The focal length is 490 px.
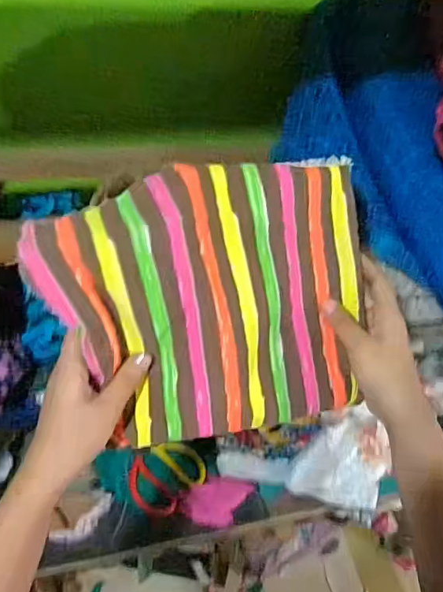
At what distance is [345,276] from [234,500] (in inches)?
19.64

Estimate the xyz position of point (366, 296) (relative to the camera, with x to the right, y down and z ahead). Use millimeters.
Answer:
(122, 2, 411)

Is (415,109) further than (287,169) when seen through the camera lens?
Yes

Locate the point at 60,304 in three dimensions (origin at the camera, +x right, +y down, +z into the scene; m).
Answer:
(-0.106, 0.007, 0.328)

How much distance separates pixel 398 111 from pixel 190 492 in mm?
615

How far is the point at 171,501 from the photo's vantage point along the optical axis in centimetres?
75.4

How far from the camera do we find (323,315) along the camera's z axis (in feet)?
1.331

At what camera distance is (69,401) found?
13.50 inches

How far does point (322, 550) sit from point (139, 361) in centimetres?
113.9

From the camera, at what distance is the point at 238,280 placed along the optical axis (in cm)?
37.1

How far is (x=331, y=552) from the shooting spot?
123.8cm

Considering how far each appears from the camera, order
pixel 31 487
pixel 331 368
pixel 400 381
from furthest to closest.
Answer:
1. pixel 331 368
2. pixel 400 381
3. pixel 31 487

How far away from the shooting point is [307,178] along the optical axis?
15.38 inches

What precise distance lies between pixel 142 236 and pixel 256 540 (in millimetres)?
1104

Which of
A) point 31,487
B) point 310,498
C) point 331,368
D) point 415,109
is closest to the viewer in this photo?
point 31,487

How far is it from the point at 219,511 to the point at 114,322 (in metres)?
0.510

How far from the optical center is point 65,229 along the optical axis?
0.343 meters

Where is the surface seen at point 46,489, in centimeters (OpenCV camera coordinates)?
(-12.2, 13.5, 33.0)

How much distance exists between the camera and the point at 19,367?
0.518m

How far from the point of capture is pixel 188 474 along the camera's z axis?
782mm

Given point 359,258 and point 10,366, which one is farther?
point 10,366

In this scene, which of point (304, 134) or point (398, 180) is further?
point (304, 134)

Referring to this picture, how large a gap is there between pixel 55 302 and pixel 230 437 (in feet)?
1.698
